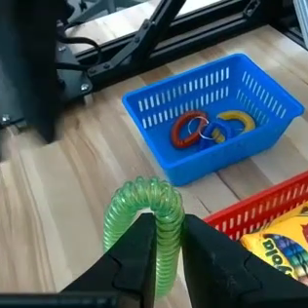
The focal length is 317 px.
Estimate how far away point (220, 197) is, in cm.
32.5
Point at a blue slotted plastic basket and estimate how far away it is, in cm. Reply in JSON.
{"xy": [221, 72], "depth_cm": 37.3}
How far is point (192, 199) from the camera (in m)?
0.33
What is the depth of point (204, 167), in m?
0.32
